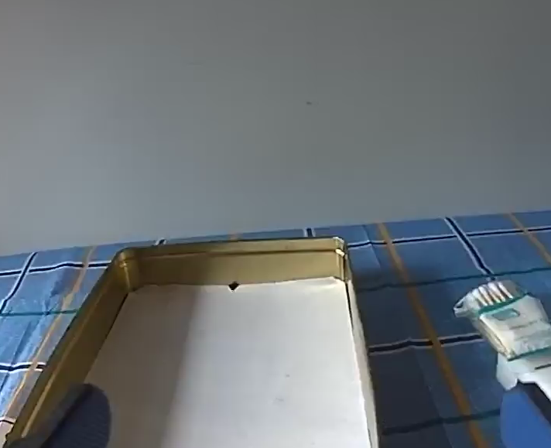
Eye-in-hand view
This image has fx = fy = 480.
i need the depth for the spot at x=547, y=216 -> about 50.8 centimeters
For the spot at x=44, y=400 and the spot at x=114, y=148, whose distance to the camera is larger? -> the spot at x=114, y=148
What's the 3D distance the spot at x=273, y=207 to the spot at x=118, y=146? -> about 18.0 centimeters
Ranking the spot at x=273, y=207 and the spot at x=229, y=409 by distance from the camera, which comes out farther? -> the spot at x=273, y=207
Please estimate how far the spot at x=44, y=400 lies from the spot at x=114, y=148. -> about 29.2 centimeters
